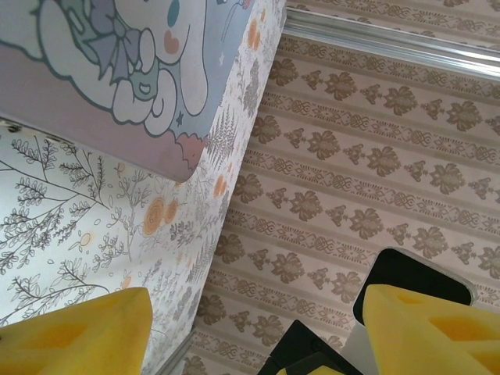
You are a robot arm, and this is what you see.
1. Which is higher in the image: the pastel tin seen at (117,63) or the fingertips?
In the image, the pastel tin seen at (117,63) appears higher than the fingertips.
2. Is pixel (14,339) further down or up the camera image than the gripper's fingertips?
In the camera image, pixel (14,339) appears further down.
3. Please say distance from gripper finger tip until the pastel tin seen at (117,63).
Estimated at 76 millimetres.
